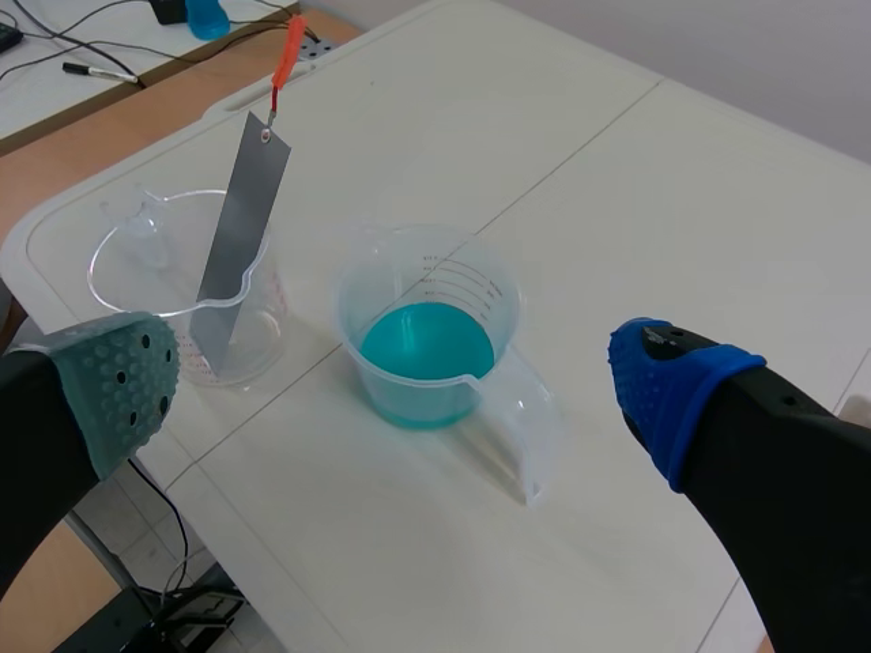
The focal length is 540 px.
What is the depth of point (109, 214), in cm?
40.7
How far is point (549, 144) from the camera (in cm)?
46.5
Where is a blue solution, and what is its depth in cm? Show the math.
Location: (422, 340)
Opposite edges: (364, 341), (489, 341)
Size in the image = 489 - 364 = 125 px
Physical size: about 7.5 cm
Depth = focal length * physical size / size in the image = 540 * 7.5 / 125 = 32.4 cm
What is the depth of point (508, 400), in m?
0.288
